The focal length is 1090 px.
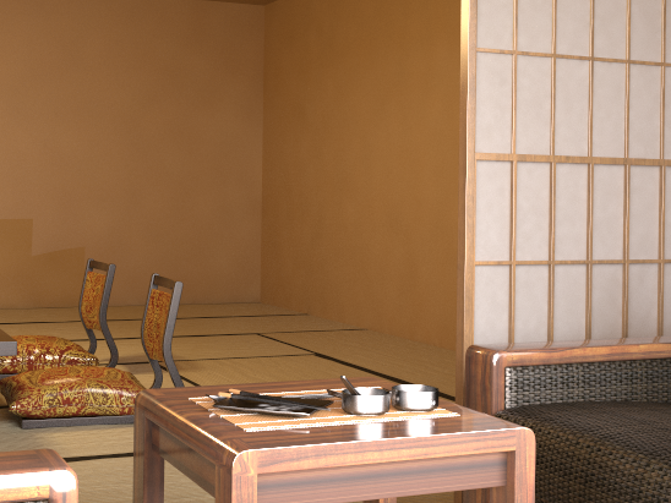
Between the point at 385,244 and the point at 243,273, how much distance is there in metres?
2.20

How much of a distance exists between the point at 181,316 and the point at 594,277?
442 cm

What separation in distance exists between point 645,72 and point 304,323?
3709mm

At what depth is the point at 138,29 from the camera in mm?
8568

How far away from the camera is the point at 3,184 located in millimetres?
8168

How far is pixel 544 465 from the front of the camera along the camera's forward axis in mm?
2324

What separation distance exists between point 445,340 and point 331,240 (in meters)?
1.66

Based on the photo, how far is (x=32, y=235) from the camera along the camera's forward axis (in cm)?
828

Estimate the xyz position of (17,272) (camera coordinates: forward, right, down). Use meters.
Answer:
(8.25, -2.44, 0.16)

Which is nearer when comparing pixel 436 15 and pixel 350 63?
pixel 436 15

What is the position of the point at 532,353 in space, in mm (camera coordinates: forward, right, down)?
(2597, 461, 238)

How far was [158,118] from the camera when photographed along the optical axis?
868cm

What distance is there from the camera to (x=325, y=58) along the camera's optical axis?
7.97 m

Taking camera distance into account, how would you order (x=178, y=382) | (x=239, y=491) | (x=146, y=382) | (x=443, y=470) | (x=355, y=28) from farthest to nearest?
1. (x=355, y=28)
2. (x=146, y=382)
3. (x=178, y=382)
4. (x=443, y=470)
5. (x=239, y=491)

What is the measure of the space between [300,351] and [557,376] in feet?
12.1

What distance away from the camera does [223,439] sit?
1.69 meters

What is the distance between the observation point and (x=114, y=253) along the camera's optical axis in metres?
8.58

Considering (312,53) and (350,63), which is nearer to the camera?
(350,63)

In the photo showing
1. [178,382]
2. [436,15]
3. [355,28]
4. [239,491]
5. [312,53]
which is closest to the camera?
[239,491]

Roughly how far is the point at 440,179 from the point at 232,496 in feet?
16.6

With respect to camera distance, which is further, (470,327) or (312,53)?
(312,53)

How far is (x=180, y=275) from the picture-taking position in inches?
348

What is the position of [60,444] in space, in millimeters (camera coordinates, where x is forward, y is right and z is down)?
(3791, -962, 676)
